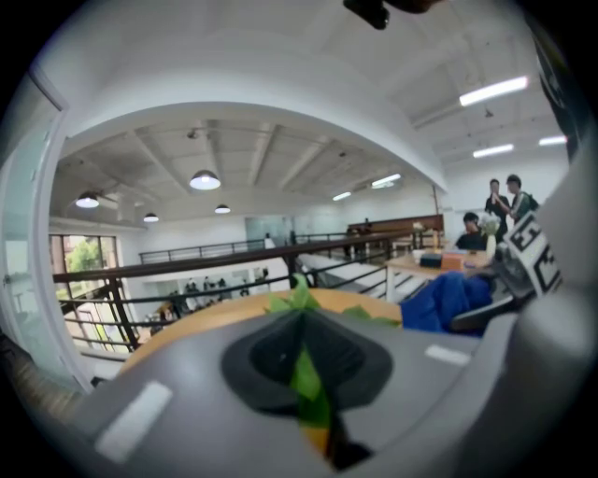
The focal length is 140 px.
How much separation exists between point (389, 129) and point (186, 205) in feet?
23.376

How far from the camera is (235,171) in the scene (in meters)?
4.709

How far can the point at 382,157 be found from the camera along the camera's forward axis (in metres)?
1.787

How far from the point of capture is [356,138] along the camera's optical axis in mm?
1381

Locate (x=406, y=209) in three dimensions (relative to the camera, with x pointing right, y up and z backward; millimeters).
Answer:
(4583, 1262, -5136)

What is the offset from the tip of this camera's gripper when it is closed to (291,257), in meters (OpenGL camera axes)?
(-0.073, -0.081, -0.913)

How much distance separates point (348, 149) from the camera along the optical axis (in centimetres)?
377.2

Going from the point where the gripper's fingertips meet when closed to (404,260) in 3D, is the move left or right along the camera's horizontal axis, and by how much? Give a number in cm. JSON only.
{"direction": "right", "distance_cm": 97.8}

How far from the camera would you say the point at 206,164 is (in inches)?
146.16

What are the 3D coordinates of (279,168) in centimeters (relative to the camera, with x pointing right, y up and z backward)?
(-75.9, 267.2, -497.7)

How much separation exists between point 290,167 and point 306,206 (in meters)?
2.733

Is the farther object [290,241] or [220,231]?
[290,241]

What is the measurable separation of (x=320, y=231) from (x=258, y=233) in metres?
3.385

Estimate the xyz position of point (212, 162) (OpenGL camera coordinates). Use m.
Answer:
(-2.562, 2.238, -3.457)

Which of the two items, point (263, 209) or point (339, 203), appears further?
point (339, 203)

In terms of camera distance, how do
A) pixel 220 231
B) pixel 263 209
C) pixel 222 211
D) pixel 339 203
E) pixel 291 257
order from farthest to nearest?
pixel 339 203 > pixel 263 209 > pixel 220 231 > pixel 222 211 > pixel 291 257

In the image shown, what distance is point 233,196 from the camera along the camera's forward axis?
19.489 feet

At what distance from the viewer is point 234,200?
19.652ft

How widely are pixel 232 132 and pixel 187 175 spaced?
8.681ft

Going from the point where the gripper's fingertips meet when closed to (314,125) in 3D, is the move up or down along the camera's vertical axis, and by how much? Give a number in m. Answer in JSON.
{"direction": "up", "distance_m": 1.181}

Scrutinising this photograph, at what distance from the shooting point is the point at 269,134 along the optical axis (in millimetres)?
2972

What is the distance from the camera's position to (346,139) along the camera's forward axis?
55.52 inches

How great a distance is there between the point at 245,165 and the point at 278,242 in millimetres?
3900

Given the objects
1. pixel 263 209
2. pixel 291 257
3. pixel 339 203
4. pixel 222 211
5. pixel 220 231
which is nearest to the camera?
pixel 291 257

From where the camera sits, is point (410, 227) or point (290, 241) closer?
point (410, 227)

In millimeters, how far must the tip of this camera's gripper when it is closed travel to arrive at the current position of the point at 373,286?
1714

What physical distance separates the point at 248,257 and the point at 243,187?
6.256 m
